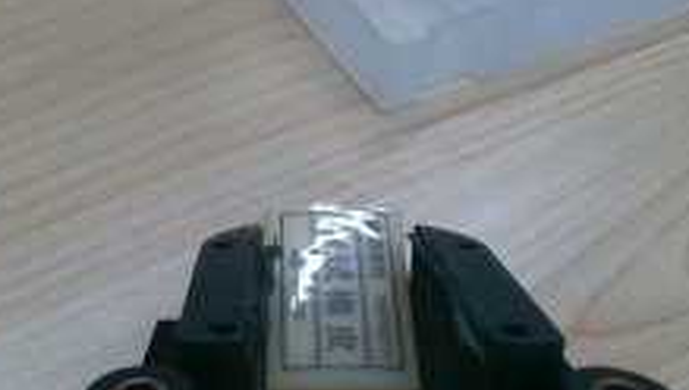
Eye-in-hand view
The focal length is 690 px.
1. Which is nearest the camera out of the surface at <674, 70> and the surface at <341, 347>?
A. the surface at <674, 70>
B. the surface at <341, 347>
B
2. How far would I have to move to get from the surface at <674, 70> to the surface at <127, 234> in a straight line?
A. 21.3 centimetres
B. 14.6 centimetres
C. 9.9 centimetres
B
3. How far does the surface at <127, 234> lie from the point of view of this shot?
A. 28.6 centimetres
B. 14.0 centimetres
B
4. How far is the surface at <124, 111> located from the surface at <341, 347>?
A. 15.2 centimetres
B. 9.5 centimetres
B
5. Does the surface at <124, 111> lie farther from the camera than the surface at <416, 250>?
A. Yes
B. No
A
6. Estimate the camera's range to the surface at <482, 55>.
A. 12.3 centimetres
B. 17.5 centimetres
B
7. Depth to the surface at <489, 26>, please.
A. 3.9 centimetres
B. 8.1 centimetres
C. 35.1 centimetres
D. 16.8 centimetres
D
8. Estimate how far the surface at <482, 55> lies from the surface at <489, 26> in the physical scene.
0.8 centimetres
